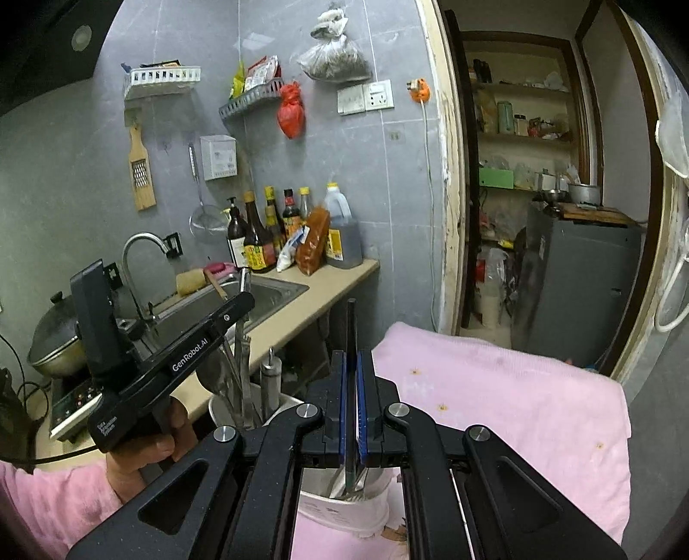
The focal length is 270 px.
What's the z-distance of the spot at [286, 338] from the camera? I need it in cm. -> 51.0 centimetres or so.
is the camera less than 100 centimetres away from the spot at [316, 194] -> Yes
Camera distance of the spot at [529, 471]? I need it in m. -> Close to 0.043 metres.
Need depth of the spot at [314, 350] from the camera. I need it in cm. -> Estimated at 95.4 centimetres.
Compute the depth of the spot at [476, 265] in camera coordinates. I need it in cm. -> Approximately 143.9 centimetres.
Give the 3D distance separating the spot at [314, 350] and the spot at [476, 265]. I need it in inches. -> About 42.6 inches, straight-line.
